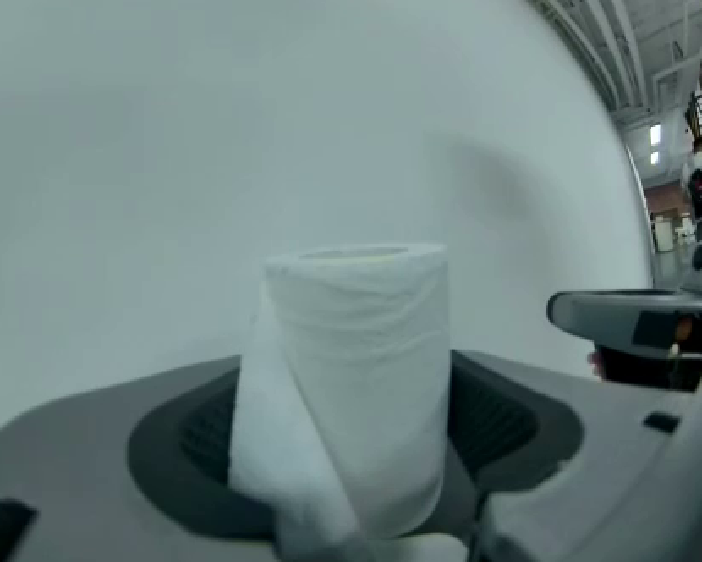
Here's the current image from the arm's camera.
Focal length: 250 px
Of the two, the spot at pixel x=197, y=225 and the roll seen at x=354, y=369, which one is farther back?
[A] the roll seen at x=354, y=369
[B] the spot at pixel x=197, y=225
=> [B] the spot at pixel x=197, y=225
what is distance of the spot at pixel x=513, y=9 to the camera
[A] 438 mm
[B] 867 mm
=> [A] 438 mm
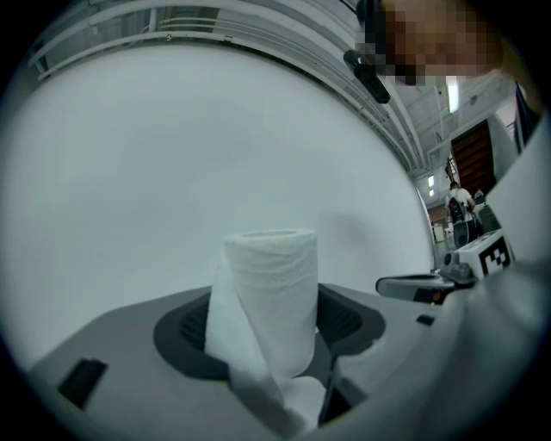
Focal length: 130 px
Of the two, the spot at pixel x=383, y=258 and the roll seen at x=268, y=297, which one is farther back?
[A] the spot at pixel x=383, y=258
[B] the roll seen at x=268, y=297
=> [A] the spot at pixel x=383, y=258
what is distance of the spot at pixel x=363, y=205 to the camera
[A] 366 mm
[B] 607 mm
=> [A] 366 mm
